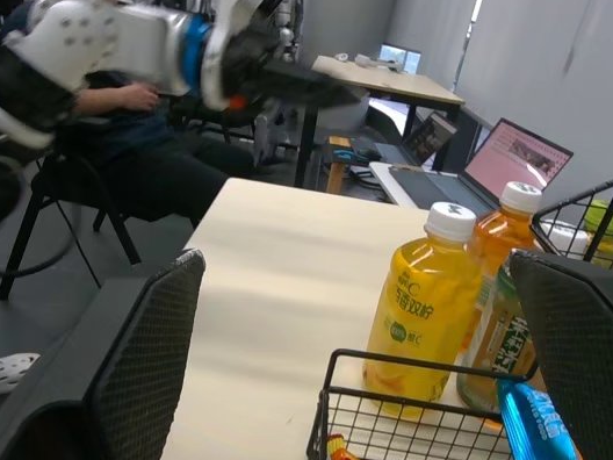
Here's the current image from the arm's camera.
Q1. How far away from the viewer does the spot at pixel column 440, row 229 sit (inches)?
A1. 11.7 in

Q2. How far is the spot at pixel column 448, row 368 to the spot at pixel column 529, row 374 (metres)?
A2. 0.050 m

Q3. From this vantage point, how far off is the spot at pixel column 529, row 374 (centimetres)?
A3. 27.5 cm

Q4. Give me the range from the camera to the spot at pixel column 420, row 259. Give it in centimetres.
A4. 30.5 cm

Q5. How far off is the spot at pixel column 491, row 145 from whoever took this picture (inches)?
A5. 51.8 in

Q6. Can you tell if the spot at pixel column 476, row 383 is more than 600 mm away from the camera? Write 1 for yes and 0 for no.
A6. 0

